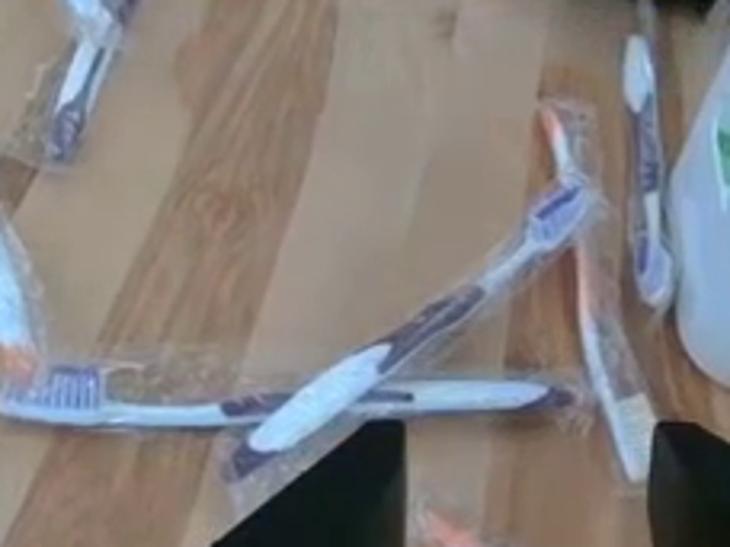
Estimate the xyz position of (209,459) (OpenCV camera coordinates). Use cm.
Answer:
(-4.7, 5.7, 31.9)

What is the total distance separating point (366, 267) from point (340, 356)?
42mm

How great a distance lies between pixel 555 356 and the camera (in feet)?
1.230

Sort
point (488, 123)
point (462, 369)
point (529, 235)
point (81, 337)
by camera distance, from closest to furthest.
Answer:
1. point (81, 337)
2. point (462, 369)
3. point (529, 235)
4. point (488, 123)

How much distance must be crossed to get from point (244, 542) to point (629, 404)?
307 mm

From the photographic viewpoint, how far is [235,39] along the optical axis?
447 mm

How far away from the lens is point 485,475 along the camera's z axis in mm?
337

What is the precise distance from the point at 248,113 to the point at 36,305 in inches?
5.12

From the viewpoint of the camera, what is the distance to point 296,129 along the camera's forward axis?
0.421m

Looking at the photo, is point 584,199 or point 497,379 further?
point 584,199

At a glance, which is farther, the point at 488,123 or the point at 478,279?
the point at 488,123

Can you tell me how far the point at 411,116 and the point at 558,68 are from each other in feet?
0.296

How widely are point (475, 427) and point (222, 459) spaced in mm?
86

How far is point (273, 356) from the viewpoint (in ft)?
1.143

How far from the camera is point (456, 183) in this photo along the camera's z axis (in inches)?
16.59

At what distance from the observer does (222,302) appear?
0.358 metres

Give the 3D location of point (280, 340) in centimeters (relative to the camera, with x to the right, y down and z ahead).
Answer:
(-2.8, 2.3, 35.3)

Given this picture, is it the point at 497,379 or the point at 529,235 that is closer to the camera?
the point at 497,379

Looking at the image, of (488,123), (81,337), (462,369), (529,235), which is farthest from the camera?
(488,123)

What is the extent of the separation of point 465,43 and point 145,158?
17.0 cm

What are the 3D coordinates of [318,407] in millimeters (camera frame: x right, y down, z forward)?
(-14, 42, 322)

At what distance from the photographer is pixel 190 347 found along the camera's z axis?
1.127 ft

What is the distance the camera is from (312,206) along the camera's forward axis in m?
0.396
